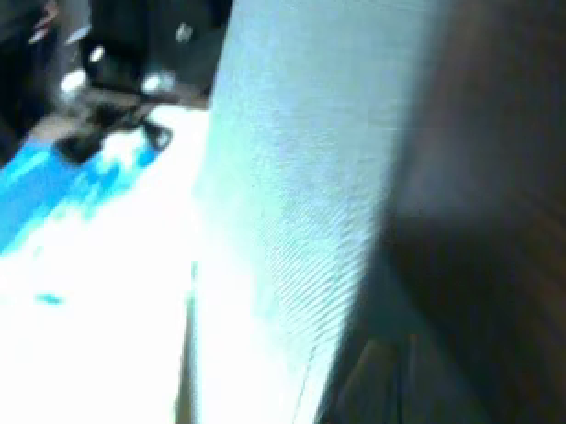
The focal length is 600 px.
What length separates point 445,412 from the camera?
0.068 meters

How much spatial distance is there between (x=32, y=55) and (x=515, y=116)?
25.2cm

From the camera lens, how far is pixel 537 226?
153 millimetres

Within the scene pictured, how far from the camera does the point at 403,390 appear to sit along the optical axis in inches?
2.92

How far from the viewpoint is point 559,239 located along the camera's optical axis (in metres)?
0.144

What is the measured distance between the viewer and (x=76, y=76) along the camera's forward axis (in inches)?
9.98

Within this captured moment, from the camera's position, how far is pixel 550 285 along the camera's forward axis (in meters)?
0.147

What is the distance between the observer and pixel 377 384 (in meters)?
0.076

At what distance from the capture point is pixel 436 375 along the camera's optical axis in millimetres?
79

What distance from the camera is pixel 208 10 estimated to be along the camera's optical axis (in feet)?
0.851

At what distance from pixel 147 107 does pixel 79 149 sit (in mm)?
81

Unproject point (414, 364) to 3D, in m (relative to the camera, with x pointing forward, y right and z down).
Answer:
(0.080, 0.018, 0.021)

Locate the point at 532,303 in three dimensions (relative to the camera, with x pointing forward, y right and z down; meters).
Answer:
(0.155, 0.067, 0.025)

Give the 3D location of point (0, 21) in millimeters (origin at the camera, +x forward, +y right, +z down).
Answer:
(306, -133, -92)

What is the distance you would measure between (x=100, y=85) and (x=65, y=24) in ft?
0.093
